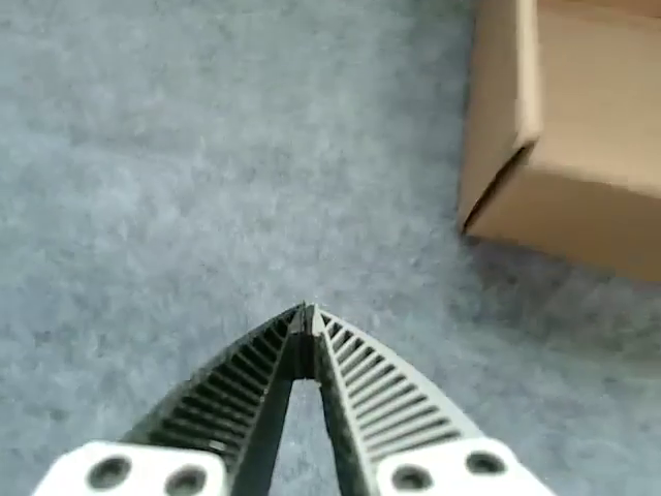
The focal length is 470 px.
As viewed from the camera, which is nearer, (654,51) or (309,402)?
(309,402)

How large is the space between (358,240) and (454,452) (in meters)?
0.12

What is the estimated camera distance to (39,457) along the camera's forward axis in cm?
15.1

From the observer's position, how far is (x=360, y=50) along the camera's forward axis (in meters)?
0.24

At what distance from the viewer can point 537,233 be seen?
181 mm

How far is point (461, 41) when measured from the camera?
249 millimetres

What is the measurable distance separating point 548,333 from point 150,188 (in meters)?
0.17

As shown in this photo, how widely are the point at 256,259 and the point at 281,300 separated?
0.02m

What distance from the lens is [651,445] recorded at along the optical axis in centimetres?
16.5

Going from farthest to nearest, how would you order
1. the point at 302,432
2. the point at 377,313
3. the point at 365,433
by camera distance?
the point at 377,313 > the point at 302,432 > the point at 365,433

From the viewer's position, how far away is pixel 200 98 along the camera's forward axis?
22.0cm

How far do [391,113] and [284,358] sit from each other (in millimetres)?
151

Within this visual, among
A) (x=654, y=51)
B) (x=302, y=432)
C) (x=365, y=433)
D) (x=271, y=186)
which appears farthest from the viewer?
(x=654, y=51)

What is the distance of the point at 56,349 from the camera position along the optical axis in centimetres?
16.6

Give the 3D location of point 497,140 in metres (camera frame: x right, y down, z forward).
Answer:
(0.059, -0.038, 0.164)

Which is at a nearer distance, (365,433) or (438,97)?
(365,433)

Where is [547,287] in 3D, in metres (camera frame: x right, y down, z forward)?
(0.088, 0.016, 0.189)

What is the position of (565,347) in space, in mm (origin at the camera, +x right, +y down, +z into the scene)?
(90, 38, 178)

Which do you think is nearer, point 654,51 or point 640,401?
point 640,401

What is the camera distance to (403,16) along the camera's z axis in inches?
10.04

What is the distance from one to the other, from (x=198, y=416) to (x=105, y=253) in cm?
11.9

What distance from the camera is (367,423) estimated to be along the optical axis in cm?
8.7

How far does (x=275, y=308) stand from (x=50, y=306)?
82mm
